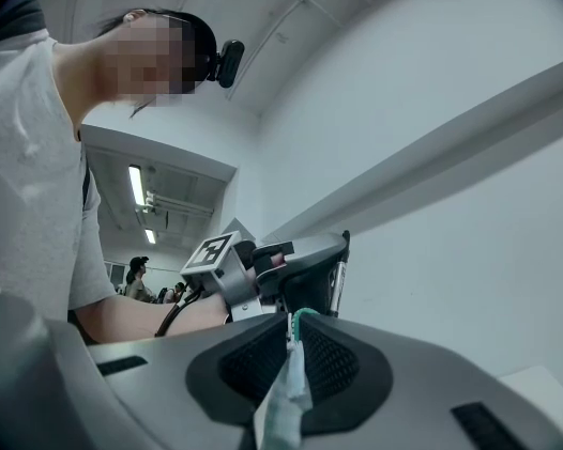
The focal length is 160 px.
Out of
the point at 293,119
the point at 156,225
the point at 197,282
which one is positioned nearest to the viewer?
the point at 197,282

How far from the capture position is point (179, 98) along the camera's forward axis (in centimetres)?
127.7

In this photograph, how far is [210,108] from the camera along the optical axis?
1.45 metres

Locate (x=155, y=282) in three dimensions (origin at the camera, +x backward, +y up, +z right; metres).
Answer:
(-4.436, -1.848, -4.151)

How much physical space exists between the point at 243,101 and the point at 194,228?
3686 millimetres

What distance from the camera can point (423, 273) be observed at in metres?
0.42

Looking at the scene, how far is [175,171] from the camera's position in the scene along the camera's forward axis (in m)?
2.72

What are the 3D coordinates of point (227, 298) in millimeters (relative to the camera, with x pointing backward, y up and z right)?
(-143, -70, -52)

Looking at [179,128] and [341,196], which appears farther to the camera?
[179,128]

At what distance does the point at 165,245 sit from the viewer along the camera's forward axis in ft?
16.31

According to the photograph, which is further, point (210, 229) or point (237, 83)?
point (210, 229)

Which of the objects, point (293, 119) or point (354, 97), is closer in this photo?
point (354, 97)

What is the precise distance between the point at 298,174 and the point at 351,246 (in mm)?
483

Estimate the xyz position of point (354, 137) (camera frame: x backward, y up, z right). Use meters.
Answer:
(-0.598, 0.373, 0.304)

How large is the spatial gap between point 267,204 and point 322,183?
1.641ft

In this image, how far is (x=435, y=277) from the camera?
15.17 inches

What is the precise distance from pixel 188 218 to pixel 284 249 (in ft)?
14.57

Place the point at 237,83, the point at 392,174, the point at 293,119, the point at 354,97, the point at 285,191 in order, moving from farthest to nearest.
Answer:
the point at 237,83 > the point at 293,119 > the point at 285,191 > the point at 354,97 > the point at 392,174

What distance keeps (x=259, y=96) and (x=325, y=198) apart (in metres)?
1.72

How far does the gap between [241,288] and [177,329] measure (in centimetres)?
9.2

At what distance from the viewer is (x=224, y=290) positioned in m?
0.14

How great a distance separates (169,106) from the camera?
3.882 feet

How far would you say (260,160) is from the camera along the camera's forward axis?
4.674 feet
